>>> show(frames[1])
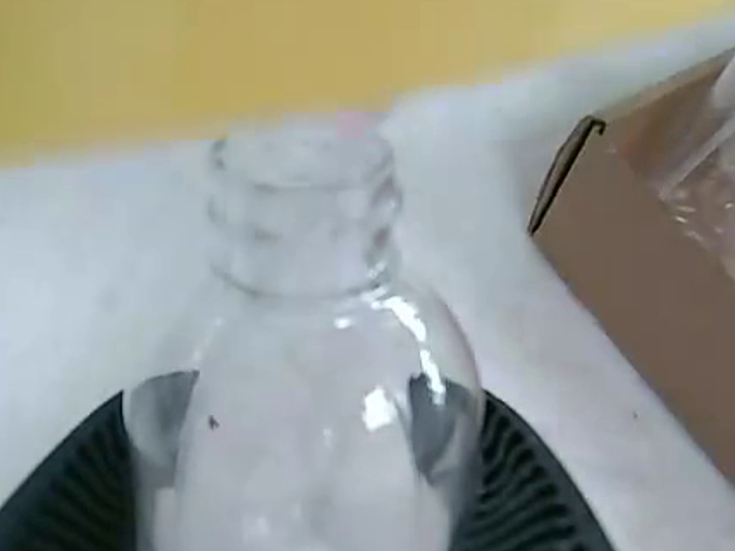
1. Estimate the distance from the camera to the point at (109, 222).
23.3 centimeters
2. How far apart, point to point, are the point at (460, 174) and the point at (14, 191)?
14.2 centimeters
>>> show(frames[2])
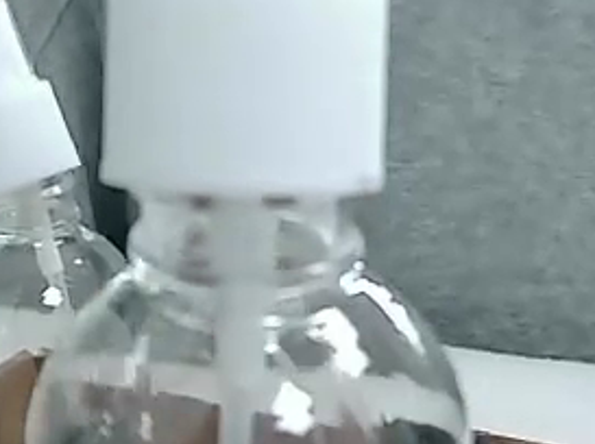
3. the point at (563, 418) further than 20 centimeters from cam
Yes
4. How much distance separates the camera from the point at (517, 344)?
39.9 centimeters
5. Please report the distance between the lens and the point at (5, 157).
18.0 centimeters
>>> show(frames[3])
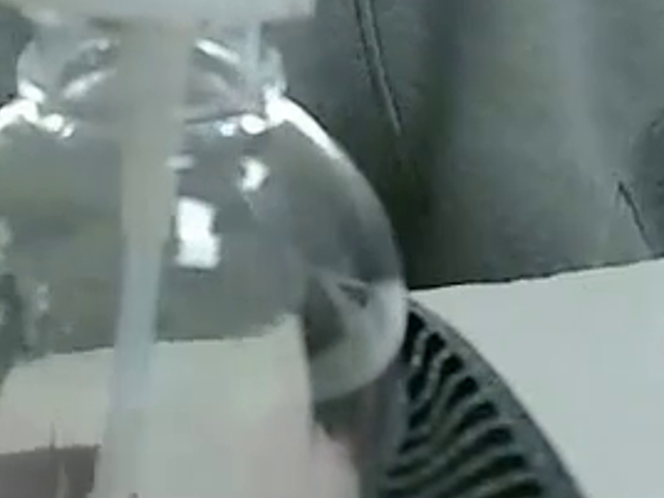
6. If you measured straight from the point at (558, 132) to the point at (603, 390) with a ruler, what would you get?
13.7 centimeters
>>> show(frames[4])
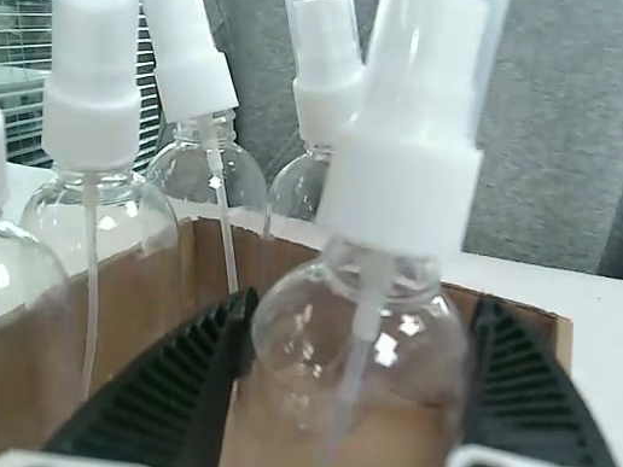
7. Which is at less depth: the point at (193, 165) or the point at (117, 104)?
The point at (117, 104)
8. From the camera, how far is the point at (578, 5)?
32.2 centimeters
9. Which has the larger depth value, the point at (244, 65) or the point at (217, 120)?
The point at (244, 65)
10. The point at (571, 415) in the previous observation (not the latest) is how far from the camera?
35.3 centimeters
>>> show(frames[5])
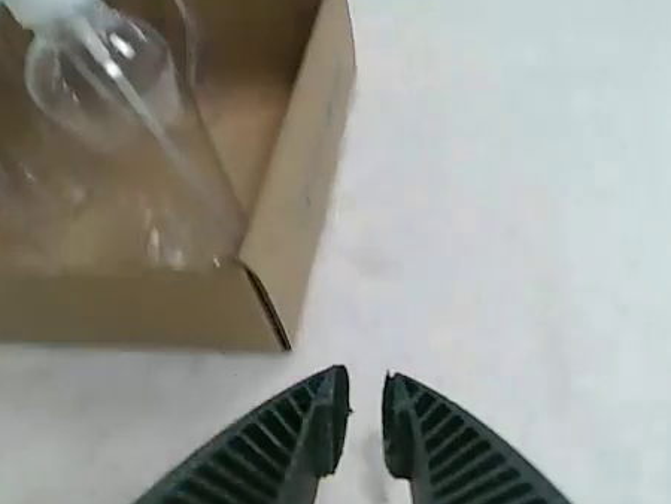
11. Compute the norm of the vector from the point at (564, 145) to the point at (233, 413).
17.9 centimeters
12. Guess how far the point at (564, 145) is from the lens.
29.0 centimeters
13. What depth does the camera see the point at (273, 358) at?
24.3 centimeters
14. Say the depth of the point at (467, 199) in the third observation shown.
47.5 centimeters
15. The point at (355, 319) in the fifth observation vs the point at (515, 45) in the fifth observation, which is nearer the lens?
The point at (355, 319) in the fifth observation
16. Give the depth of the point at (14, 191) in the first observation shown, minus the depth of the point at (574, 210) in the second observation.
-14.2 centimeters
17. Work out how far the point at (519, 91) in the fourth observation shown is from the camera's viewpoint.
34.5 centimeters
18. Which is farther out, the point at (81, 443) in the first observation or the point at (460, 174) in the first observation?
The point at (460, 174) in the first observation
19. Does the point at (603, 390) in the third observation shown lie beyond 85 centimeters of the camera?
No
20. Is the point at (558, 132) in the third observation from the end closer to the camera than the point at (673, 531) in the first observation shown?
No
